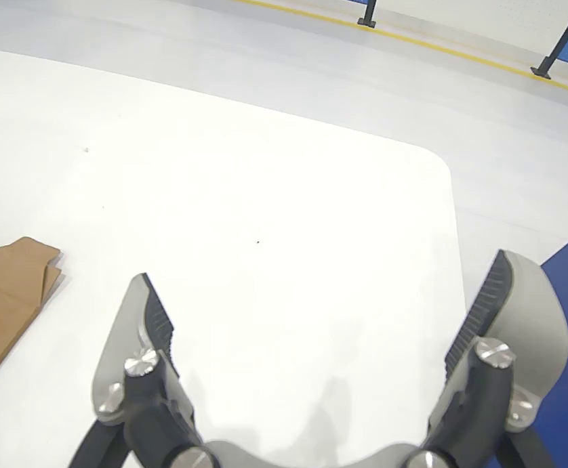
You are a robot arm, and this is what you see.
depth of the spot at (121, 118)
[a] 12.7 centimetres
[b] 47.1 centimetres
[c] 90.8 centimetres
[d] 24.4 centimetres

[b]

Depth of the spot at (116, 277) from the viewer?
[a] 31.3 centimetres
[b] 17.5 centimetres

[a]

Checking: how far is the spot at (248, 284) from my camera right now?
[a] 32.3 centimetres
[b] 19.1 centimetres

[a]

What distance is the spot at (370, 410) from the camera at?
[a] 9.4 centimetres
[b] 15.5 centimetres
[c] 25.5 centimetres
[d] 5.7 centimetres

[c]

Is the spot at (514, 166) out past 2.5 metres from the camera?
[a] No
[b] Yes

[a]

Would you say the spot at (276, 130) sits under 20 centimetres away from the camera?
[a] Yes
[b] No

[b]

